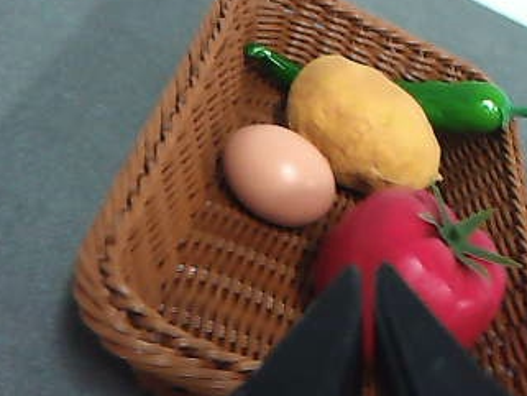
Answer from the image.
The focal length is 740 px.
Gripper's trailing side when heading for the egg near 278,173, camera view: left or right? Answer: Right
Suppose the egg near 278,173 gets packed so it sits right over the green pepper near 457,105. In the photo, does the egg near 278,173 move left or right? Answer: Right
